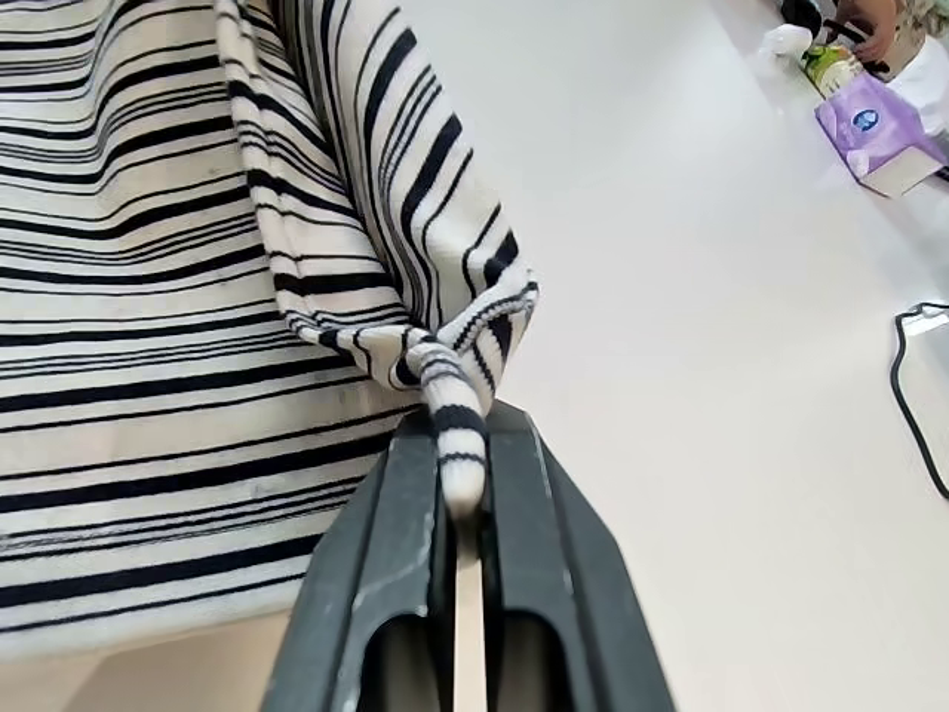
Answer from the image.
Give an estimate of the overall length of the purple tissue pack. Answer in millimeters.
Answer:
~143 mm
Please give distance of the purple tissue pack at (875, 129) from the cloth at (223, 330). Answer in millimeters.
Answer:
~712 mm
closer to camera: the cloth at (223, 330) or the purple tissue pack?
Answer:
the cloth
